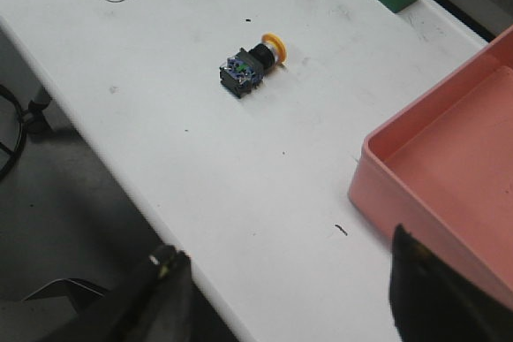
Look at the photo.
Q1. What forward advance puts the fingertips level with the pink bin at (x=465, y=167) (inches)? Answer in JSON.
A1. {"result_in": 13.5}

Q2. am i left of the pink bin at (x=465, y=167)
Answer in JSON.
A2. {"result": true}

